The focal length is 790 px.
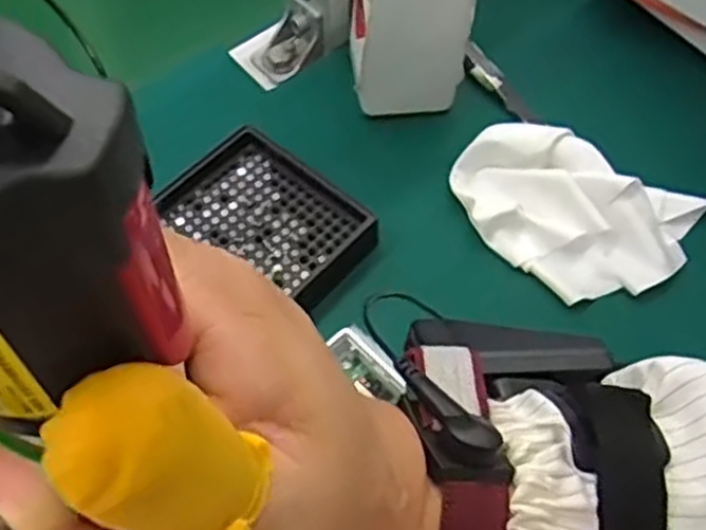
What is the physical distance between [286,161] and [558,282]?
0.493ft

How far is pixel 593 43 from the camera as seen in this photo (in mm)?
521

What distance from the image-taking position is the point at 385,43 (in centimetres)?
39.3

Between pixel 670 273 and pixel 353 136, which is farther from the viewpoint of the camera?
pixel 353 136

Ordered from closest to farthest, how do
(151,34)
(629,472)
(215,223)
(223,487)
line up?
(223,487)
(629,472)
(215,223)
(151,34)

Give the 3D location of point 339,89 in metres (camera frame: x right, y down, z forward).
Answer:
(-0.008, -0.101, 0.459)

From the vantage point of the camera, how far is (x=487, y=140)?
0.411 m

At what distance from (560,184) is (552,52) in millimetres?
181

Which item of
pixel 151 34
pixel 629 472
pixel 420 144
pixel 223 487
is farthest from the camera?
pixel 151 34

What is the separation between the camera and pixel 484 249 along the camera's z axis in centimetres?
40.4

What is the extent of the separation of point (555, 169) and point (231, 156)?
166mm

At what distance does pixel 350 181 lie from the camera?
43.7 centimetres

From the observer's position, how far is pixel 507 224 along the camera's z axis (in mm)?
398

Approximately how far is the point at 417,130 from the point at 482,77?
0.050 meters

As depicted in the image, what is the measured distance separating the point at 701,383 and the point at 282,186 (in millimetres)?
231

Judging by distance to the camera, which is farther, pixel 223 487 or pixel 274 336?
pixel 274 336

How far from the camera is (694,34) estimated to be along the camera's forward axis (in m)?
0.460

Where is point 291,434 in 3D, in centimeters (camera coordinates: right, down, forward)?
(-1.2, 3.3, 15.6)

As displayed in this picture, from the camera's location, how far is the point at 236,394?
0.153 meters

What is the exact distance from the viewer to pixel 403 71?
1.340ft

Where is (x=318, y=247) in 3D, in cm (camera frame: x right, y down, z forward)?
(-1.7, -0.9, 38.4)

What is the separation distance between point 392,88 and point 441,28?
45mm
